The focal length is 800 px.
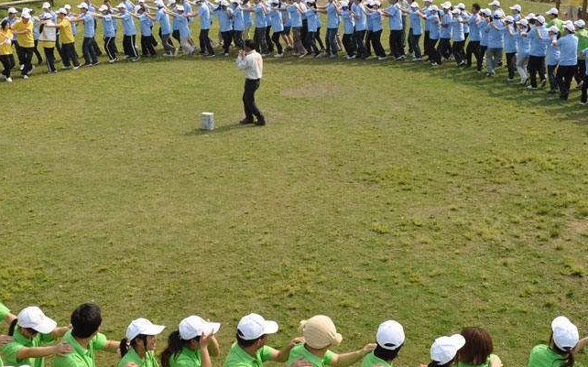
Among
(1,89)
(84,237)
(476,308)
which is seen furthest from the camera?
(1,89)

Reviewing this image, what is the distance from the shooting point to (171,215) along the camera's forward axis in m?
12.6

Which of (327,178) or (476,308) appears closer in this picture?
(476,308)

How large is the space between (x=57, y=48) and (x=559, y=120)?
1318 centimetres

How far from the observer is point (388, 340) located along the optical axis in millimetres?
5746

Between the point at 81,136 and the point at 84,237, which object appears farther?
the point at 81,136

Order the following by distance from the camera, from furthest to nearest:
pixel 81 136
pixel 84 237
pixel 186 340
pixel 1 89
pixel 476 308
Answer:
pixel 1 89
pixel 81 136
pixel 84 237
pixel 476 308
pixel 186 340

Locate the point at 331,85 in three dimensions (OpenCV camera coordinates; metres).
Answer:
(0.92, -2.43, 19.87)

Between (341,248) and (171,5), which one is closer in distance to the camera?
(341,248)

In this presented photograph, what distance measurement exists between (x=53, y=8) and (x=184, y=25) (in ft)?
33.7

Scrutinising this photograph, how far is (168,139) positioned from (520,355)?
30.8 feet

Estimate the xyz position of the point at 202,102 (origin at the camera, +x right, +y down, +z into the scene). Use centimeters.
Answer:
(-209, -188, 1859)

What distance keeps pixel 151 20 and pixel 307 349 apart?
60.3 ft

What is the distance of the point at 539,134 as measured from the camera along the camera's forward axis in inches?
622

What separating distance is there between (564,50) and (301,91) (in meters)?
6.12

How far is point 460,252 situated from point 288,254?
2386 mm

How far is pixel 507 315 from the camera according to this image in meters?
9.41

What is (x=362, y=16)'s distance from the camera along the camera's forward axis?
22200mm

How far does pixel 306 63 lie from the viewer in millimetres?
22396

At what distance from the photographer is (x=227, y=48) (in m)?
23.5

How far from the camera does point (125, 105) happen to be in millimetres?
18492

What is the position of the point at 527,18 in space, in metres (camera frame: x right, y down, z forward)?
(5.80, -4.10, 19.79)

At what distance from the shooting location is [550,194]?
12894 millimetres
